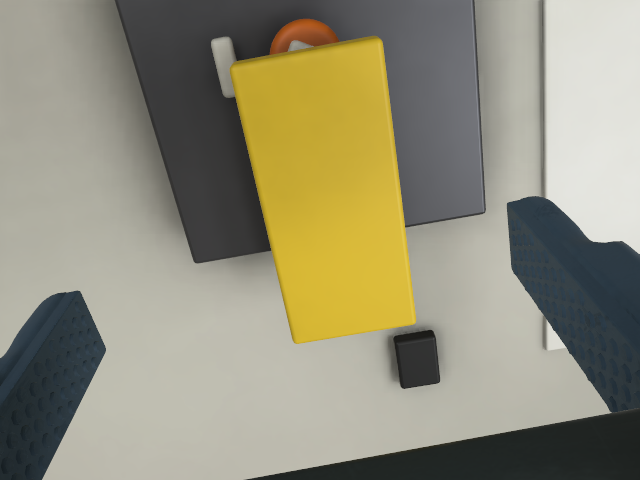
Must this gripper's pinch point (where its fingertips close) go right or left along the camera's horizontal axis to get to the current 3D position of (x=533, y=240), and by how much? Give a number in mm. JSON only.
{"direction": "right", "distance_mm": 53}

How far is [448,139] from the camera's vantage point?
235 millimetres

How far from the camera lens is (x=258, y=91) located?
0.19 meters

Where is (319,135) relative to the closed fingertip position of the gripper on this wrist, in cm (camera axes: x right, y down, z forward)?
(0.6, -4.5, 4.3)

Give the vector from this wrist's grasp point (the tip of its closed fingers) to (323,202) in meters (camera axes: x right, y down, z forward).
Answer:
(0.007, -0.024, 0.053)

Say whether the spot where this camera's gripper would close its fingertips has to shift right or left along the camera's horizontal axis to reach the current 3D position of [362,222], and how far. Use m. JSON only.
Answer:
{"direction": "right", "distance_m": 0.021}

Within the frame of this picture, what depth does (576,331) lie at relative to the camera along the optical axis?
4.38 inches

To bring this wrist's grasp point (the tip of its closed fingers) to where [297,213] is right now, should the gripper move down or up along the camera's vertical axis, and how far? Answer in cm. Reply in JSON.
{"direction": "up", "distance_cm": 2.0}

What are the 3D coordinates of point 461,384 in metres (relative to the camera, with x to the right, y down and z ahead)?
(0.080, 0.081, 0.326)

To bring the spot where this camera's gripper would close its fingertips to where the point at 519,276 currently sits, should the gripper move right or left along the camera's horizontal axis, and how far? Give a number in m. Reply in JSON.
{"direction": "right", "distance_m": 0.056}

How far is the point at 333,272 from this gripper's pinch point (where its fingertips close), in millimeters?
66

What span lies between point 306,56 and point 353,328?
0.10 metres

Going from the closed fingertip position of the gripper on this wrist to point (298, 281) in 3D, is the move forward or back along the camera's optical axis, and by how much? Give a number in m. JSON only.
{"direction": "forward", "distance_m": 0.066}

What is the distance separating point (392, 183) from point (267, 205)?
0.04 meters

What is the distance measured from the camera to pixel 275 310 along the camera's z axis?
0.30 meters

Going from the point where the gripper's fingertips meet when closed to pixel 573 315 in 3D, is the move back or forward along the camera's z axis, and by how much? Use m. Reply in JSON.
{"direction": "back", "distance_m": 0.040}

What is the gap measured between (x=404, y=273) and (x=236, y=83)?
0.09 metres

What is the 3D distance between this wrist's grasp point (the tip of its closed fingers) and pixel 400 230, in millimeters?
70

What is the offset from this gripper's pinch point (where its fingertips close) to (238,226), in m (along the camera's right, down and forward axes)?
(-0.029, -0.016, 0.096)

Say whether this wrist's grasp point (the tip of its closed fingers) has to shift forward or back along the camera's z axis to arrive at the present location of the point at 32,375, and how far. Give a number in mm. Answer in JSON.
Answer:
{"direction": "back", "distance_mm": 29}
